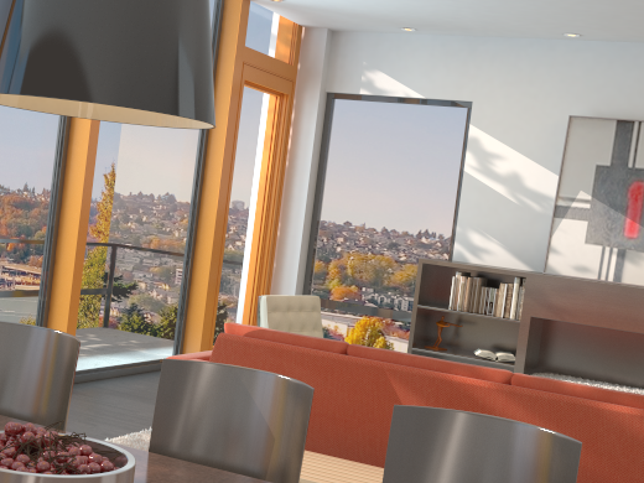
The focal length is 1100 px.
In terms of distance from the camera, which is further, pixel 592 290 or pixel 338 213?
pixel 338 213

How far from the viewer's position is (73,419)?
21.8 ft

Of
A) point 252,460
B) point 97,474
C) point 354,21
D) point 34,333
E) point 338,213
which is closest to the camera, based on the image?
point 97,474

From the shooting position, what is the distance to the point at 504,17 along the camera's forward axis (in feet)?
29.1

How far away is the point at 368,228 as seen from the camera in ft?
33.7

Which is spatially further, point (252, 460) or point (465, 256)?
point (465, 256)

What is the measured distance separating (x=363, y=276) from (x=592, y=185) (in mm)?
2250

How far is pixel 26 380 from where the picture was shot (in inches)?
135

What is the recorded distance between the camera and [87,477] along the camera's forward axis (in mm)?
2347

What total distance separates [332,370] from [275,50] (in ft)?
18.1

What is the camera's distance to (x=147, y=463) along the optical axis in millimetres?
2921

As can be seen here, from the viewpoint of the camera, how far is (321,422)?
16.8 feet

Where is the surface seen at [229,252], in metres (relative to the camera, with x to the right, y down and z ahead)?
(-0.82, 0.09, 9.70)

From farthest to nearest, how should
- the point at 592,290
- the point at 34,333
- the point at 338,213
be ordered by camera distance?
the point at 338,213, the point at 592,290, the point at 34,333

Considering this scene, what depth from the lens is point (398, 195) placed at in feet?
33.3

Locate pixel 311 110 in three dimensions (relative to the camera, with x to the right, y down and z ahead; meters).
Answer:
(-0.10, -1.22, 10.28)

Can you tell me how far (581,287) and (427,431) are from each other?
6.13 m

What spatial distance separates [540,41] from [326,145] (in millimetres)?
2148

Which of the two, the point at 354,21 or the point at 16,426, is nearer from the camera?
the point at 16,426

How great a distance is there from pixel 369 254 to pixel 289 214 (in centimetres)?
84

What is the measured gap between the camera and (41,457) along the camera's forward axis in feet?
8.03

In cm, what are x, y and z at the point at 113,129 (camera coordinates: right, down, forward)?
(-153, -82, 794)

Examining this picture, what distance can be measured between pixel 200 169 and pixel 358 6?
186 cm
